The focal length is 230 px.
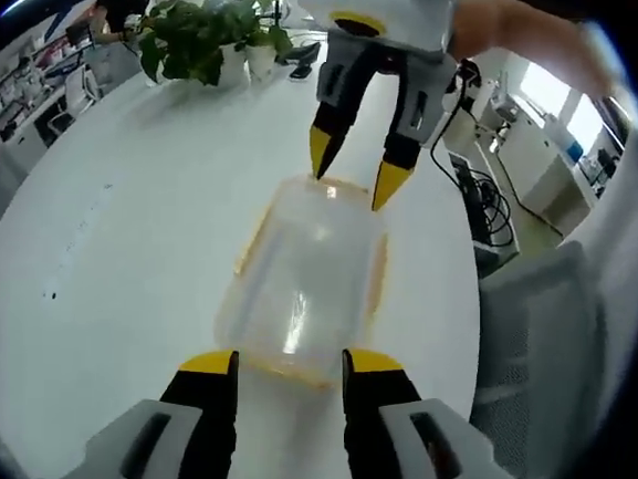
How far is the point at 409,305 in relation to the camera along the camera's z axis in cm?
24.3

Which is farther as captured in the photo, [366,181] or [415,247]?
[366,181]

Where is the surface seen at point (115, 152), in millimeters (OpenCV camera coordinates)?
(-413, -184, 319)

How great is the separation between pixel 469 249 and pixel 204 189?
390 mm

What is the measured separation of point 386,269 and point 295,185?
0.161m

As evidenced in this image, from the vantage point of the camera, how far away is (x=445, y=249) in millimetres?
290

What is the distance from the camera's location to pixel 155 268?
22.2 cm

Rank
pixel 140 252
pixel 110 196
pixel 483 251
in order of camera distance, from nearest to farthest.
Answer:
pixel 140 252, pixel 110 196, pixel 483 251

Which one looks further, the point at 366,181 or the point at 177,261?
the point at 366,181

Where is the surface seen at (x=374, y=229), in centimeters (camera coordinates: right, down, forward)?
(7.0, -1.3, 29.0)

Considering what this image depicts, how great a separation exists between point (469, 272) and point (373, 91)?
0.515m

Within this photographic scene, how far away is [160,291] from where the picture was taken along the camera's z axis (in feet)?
0.689

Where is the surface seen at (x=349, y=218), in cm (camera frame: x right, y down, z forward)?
(3.9, -2.6, 29.4)

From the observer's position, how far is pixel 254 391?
0.178 metres

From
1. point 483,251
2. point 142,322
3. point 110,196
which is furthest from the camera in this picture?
point 483,251

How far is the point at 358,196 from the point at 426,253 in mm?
119

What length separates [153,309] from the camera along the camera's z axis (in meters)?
0.198

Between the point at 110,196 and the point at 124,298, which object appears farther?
the point at 110,196

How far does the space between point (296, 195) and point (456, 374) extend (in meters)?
0.302

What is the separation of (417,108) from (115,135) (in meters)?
0.604

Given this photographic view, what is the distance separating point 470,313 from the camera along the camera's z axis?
0.806 ft

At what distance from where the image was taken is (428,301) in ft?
0.814

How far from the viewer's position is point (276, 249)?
0.844ft
